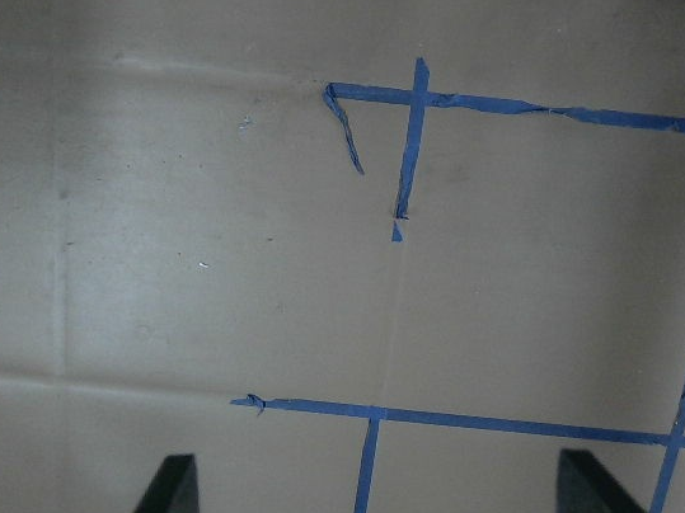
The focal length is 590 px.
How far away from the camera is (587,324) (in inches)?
17.67

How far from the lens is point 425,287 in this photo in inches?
17.34

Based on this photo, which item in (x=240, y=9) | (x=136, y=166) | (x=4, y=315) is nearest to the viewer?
(x=240, y=9)

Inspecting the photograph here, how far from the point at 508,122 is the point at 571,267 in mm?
117

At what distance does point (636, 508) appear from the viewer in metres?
0.12

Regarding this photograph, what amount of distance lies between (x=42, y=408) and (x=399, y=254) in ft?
1.00

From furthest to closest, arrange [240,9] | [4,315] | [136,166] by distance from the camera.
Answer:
1. [4,315]
2. [136,166]
3. [240,9]

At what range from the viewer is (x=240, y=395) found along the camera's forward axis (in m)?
0.46

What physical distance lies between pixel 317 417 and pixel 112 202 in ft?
0.74

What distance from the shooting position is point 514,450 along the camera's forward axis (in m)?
0.47

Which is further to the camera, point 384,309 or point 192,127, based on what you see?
point 384,309

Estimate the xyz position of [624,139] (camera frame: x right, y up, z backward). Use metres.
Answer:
(0.196, 0.082, -0.415)

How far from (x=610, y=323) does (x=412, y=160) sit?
0.20 meters

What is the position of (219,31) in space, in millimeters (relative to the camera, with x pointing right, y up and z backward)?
(-83, 152, -395)

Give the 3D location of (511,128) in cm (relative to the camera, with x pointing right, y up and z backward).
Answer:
(11.7, 8.9, -41.3)

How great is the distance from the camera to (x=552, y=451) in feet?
1.56

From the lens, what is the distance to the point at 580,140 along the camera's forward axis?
1.361 feet

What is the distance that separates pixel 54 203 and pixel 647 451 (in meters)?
0.49

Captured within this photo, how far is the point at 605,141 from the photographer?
41.5cm

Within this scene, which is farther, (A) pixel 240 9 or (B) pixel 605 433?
(B) pixel 605 433

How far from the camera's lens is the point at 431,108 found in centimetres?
40.9

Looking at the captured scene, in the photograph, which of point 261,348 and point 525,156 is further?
point 261,348

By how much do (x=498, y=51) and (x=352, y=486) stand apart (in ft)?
1.15
